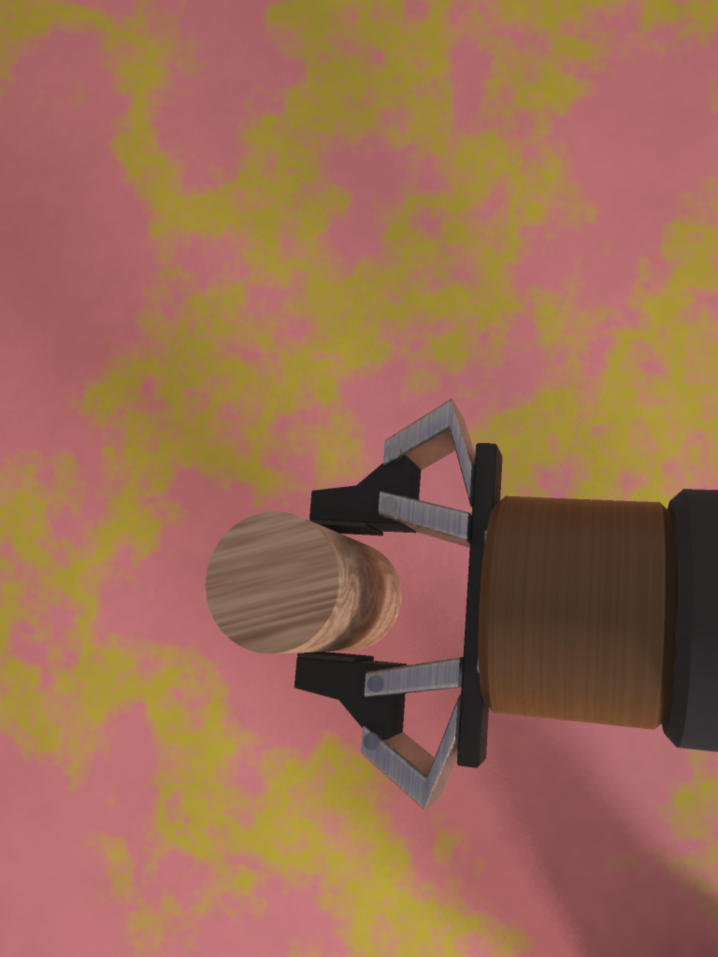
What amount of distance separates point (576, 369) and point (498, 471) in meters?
0.288

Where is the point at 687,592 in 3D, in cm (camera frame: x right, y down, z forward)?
(7.6, 2.7, 20.3)

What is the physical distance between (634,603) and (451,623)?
1.022 ft

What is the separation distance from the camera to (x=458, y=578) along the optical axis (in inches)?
20.29

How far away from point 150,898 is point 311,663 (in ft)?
1.143

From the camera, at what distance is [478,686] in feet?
0.771

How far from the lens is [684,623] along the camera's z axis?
202mm

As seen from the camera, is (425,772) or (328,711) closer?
(425,772)

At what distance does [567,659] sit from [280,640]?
0.071 m

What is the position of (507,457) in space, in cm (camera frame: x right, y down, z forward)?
(8.8, -1.2, 51.7)

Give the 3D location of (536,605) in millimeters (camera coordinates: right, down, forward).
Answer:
(43, 31, 214)

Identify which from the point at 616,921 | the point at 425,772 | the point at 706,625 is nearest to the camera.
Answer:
the point at 706,625

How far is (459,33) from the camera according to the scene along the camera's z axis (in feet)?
1.733

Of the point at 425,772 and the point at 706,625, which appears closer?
the point at 706,625

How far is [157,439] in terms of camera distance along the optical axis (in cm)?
52.3

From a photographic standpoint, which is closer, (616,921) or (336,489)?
(336,489)

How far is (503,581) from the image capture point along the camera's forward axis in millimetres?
217

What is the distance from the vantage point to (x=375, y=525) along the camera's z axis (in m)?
0.254

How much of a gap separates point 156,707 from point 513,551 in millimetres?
356

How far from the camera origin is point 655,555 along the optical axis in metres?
0.212

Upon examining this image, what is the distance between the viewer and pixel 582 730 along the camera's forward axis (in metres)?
0.510

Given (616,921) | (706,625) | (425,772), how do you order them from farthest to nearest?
(616,921) → (425,772) → (706,625)

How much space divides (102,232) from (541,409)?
0.285m
